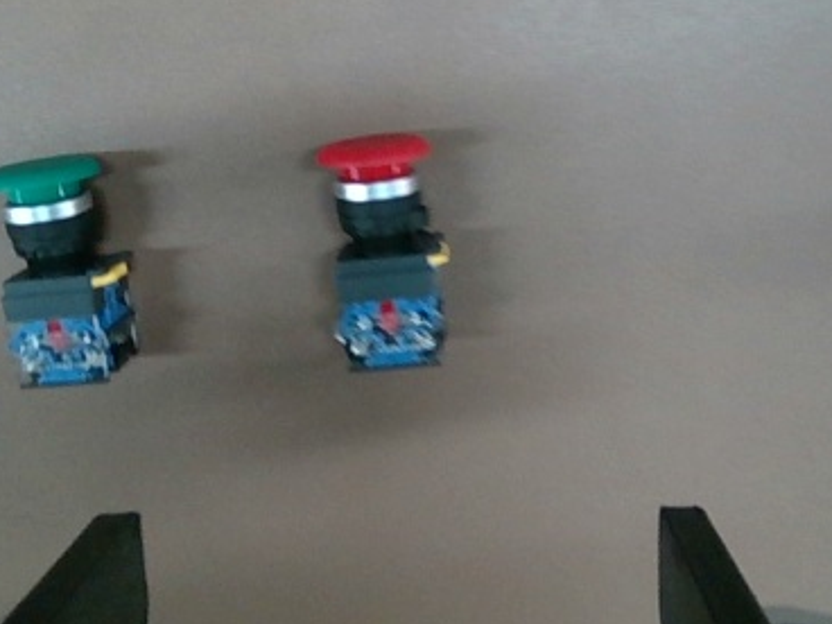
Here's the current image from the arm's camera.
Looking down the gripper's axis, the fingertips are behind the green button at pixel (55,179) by 0.141 m.
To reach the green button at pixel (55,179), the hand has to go left.
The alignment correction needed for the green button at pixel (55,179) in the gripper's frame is 0.126 m to the left and 0.053 m up.
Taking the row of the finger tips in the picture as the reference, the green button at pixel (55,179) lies above it.
